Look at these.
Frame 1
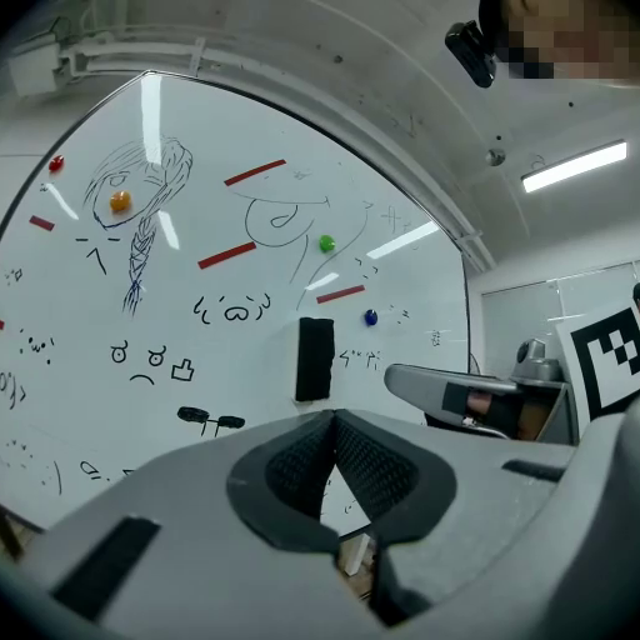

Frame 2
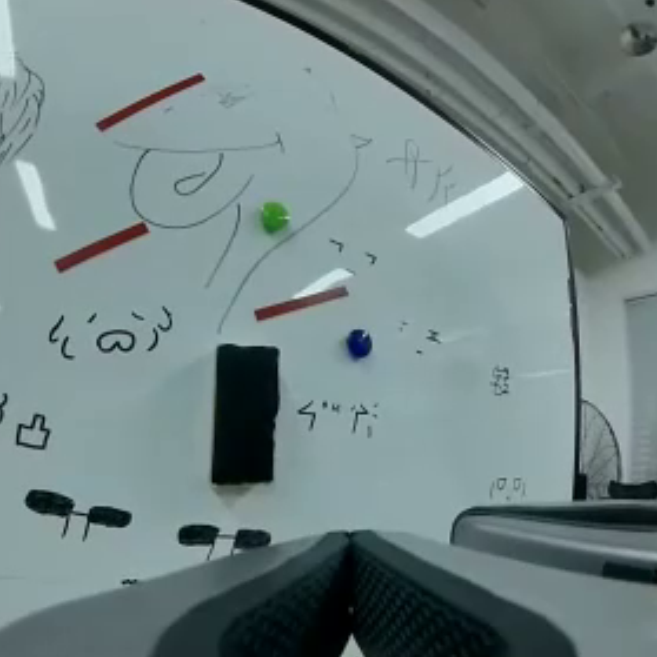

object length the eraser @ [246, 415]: 10.8 centimeters
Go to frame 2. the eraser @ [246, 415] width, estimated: 5.0 centimeters
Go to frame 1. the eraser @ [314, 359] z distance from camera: 27.3 centimeters
